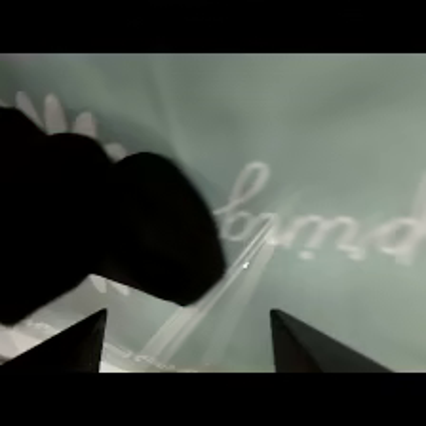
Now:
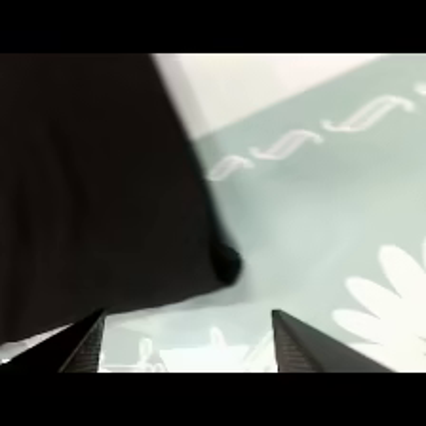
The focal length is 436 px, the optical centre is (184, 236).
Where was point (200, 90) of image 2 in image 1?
out of view
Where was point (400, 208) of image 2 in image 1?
out of view
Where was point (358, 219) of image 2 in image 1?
out of view
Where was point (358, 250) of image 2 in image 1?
out of view
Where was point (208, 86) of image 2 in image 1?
out of view
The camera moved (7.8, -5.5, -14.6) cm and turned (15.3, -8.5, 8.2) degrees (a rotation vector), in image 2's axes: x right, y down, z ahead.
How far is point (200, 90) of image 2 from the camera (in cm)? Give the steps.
Match in image 1: out of view, so can't triangulate
Depth by eye ≈ 22.1 cm
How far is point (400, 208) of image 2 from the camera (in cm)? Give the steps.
Match in image 1: out of view, so can't triangulate
Depth by eye ≈ 18.9 cm
